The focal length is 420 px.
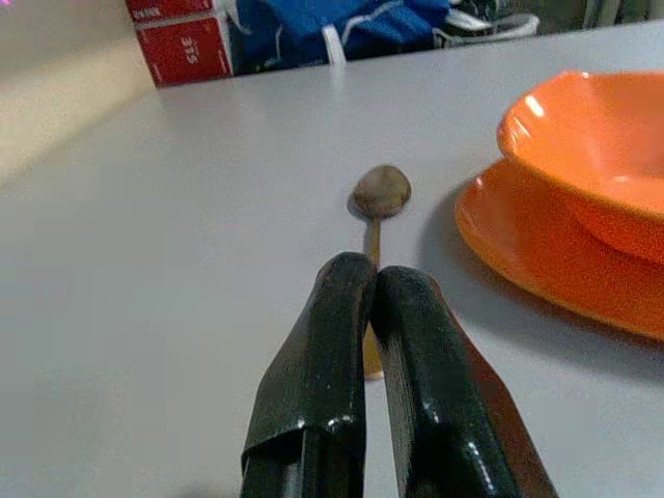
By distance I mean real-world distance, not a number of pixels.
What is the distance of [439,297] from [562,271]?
0.473ft

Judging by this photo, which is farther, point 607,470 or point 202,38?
point 202,38

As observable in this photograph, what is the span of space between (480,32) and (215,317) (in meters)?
0.774

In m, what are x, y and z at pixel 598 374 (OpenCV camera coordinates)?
(0.099, 0.048, 0.162)

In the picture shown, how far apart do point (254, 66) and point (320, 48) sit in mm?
148

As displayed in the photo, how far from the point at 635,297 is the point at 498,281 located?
0.185 ft

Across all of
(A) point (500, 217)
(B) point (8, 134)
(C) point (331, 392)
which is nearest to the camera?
(C) point (331, 392)

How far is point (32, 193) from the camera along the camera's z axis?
0.419m

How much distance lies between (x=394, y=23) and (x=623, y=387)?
714mm

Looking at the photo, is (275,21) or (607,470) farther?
(275,21)

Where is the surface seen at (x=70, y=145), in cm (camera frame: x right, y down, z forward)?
(-34.5, -13.2, 53.8)

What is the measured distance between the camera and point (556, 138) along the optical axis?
0.256 meters

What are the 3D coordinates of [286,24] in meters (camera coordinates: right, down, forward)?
(-0.085, -0.364, 0.685)

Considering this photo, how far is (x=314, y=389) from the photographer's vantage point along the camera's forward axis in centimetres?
6.0

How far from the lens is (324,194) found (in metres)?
0.318

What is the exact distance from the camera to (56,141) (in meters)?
0.549

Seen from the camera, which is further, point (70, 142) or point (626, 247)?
point (70, 142)

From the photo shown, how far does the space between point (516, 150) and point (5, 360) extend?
0.287 metres

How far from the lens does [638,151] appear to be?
25.3cm

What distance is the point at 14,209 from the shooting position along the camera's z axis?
393 millimetres

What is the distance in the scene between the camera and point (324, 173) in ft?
1.142

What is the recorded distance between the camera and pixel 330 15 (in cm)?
68.4

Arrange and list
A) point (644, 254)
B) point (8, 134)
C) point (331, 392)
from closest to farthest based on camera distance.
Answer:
point (331, 392), point (644, 254), point (8, 134)
